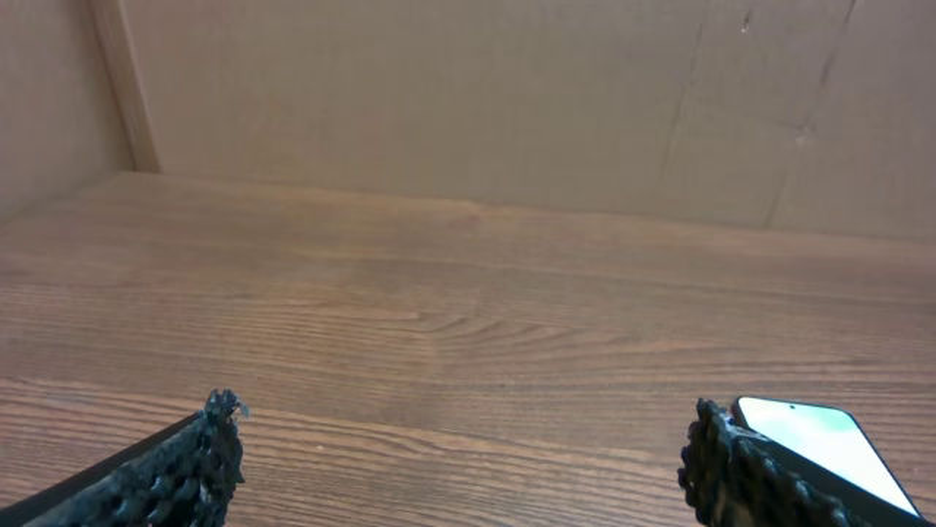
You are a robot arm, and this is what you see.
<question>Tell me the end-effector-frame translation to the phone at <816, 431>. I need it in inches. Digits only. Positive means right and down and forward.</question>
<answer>+9.0, +6.3, +6.2</answer>
